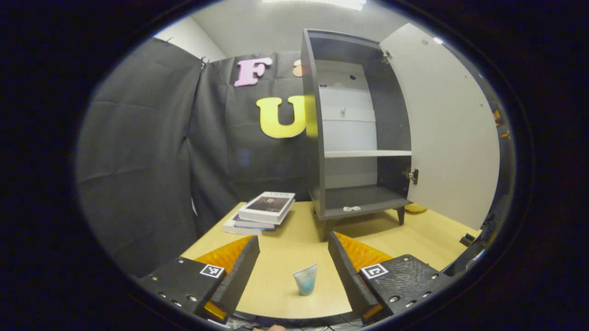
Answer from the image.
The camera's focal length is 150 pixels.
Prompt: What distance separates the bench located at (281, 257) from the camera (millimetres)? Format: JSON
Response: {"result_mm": 358}

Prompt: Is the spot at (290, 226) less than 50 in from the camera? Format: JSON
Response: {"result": true}

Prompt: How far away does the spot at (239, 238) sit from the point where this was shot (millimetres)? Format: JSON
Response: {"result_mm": 452}

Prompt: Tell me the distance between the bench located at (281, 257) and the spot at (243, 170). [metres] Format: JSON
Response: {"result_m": 0.560}

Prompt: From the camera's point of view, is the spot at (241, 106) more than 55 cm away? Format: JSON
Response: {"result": true}

